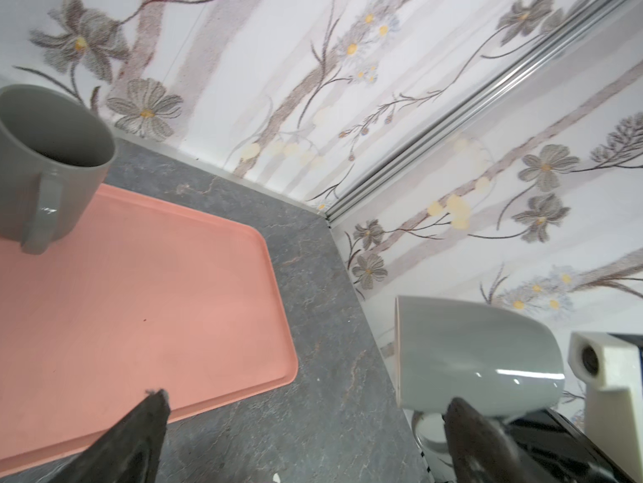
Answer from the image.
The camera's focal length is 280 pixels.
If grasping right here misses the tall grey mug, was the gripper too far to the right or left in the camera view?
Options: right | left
right
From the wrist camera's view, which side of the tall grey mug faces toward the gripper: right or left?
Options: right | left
right
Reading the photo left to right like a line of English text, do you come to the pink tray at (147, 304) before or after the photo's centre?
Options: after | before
before
